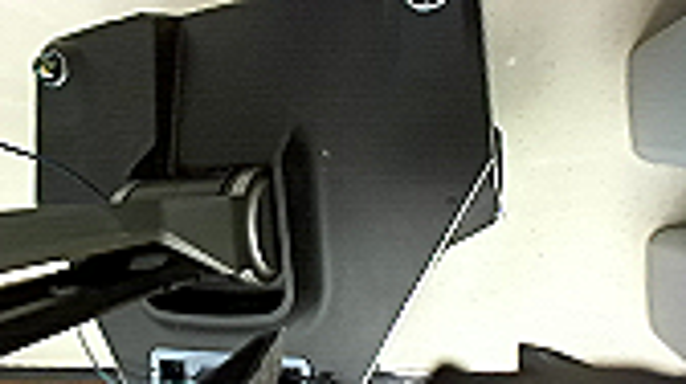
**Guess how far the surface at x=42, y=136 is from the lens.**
Approximately 54.8 centimeters.

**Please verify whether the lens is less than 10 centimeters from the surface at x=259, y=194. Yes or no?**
no

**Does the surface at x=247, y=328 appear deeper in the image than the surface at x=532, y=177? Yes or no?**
no

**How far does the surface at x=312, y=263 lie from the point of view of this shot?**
The camera is 41.0 centimeters from the surface at x=312, y=263.

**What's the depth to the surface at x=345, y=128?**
41.4 centimeters from the camera.

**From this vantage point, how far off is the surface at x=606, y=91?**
Looks like 59.9 centimeters.

